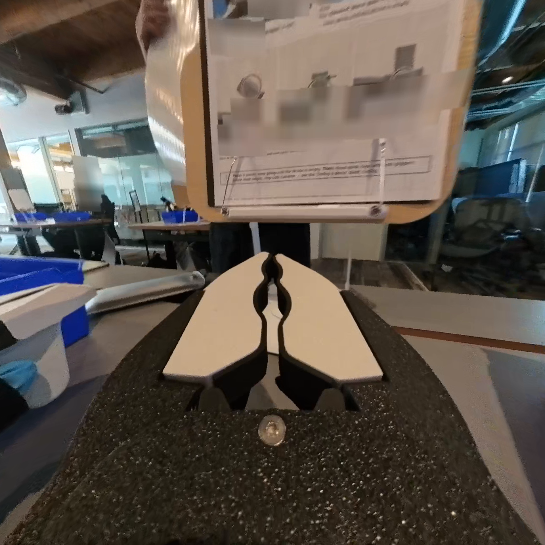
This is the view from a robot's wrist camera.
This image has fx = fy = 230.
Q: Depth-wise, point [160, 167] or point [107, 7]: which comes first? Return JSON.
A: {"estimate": "point [107, 7]"}
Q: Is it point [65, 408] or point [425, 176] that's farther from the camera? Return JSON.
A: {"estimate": "point [425, 176]"}
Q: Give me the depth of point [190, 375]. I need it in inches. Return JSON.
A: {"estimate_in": 2.5}
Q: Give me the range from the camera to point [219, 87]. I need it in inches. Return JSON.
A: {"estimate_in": 11.9}
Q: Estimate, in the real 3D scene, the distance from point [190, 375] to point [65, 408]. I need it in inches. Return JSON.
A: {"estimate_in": 9.0}
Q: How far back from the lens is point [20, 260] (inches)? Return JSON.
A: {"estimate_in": 12.4}
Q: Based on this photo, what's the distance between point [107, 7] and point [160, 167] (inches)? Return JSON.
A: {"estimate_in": 79.3}
